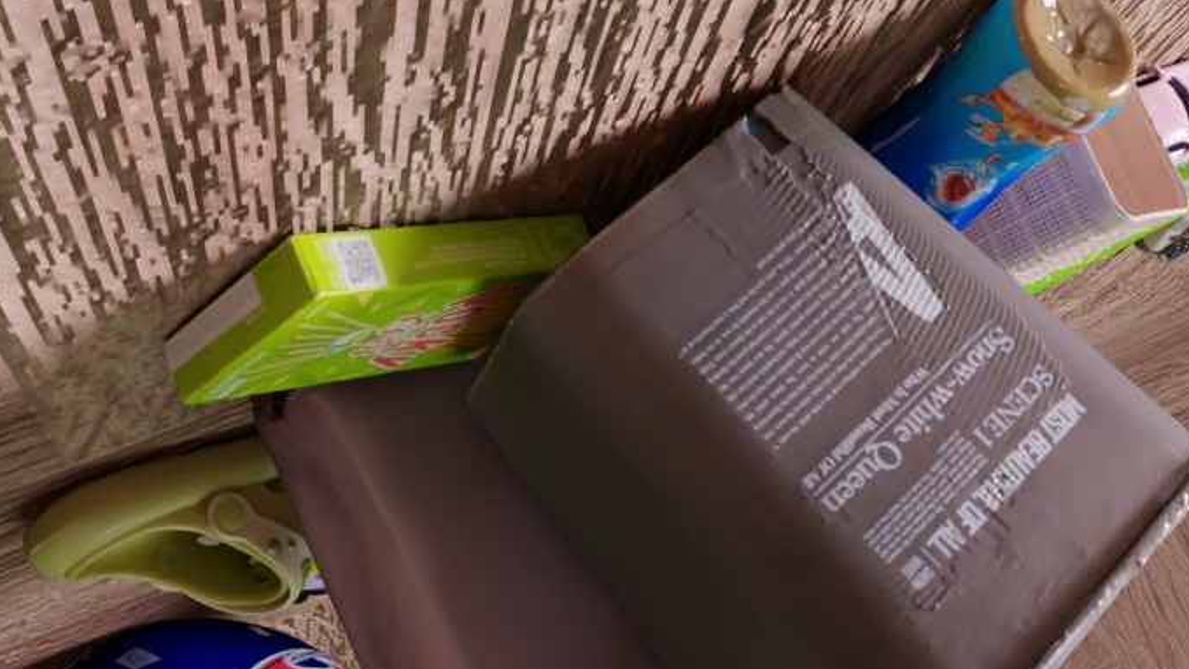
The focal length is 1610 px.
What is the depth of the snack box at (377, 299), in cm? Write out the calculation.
Endpoints: (175, 332), (554, 270)
True size ≈ 14.7 cm
Size in pixels = √((554 − 175)² + (332 − 270)²) = 384 px
Depth = focal length × true size ÷ size in pixels = 1610 × 14.7 ÷ 384 = 61.6 cm
